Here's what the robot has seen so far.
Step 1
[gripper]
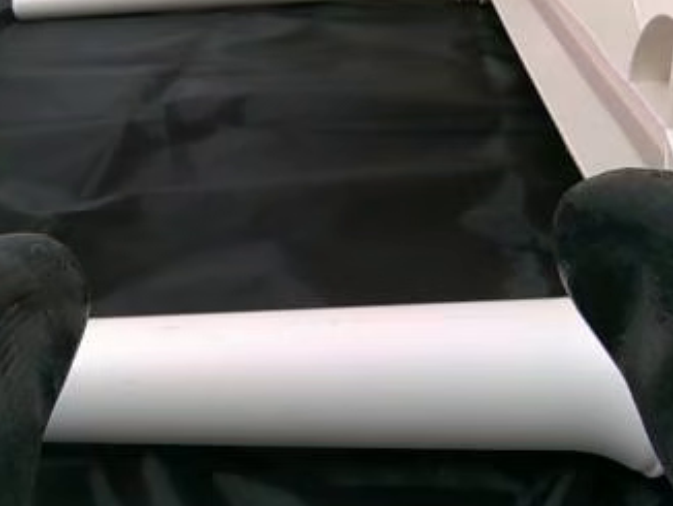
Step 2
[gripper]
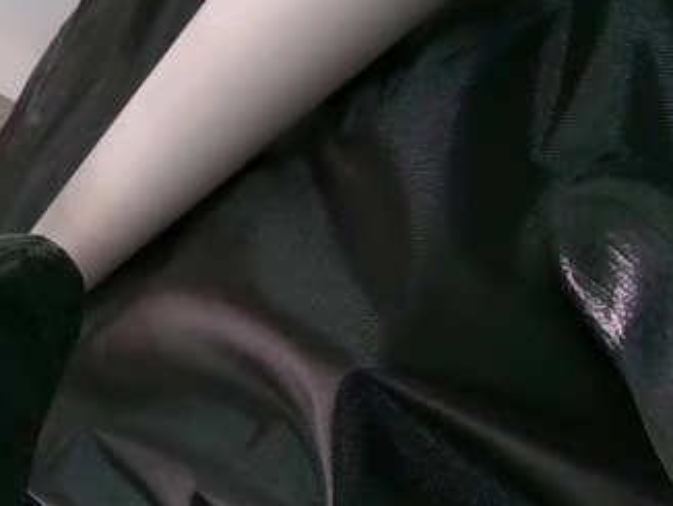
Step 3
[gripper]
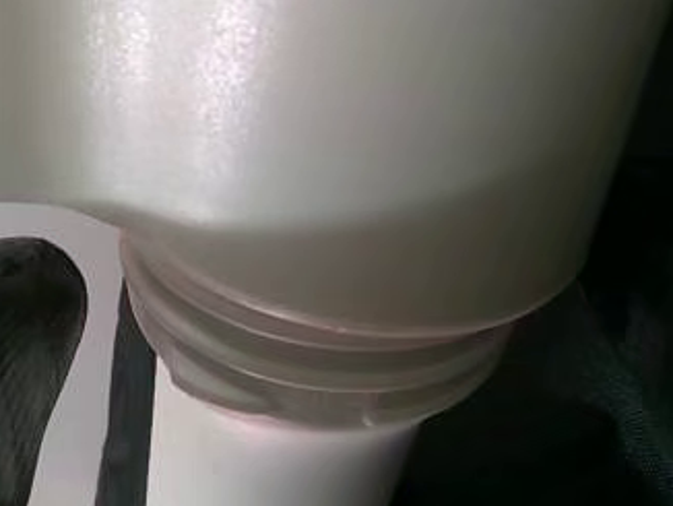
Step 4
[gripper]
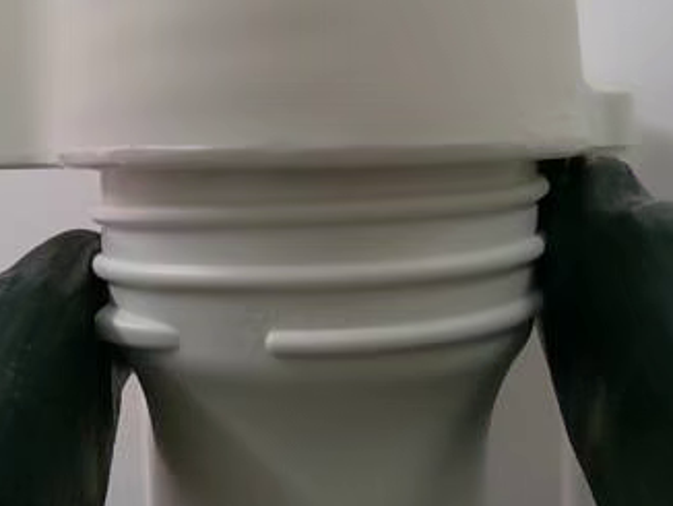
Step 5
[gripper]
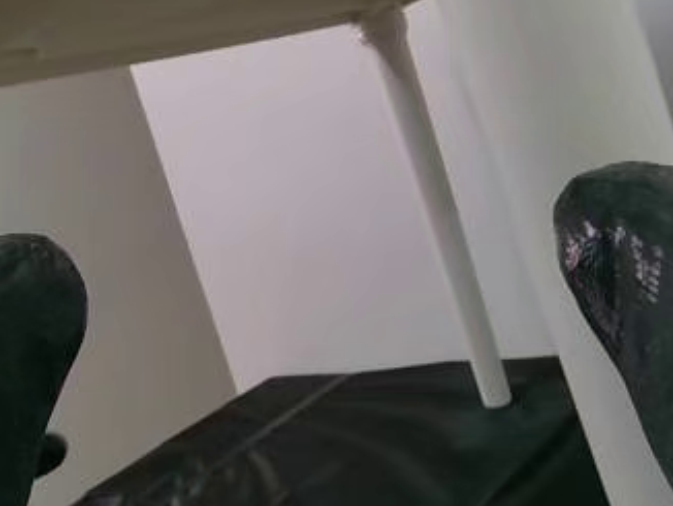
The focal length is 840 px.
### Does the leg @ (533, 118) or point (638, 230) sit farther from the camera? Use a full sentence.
Between point (638, 230) and the leg @ (533, 118), the one that lies farther from the camera is the leg @ (533, 118).

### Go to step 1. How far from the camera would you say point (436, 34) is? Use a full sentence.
Point (436, 34) lies at roughly 554 millimeters from the camera.

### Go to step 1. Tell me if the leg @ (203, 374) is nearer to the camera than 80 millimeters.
no

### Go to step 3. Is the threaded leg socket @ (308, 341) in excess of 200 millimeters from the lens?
no

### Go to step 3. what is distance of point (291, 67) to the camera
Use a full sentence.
Along the camera's viewing axis, point (291, 67) is 59 millimeters out.

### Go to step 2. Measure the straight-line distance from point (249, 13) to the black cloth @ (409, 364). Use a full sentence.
Measured point to point, point (249, 13) and the black cloth @ (409, 364) are 54 millimeters apart.

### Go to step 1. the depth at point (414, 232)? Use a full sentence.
Point (414, 232) appears at a camera distance of 345 millimeters.

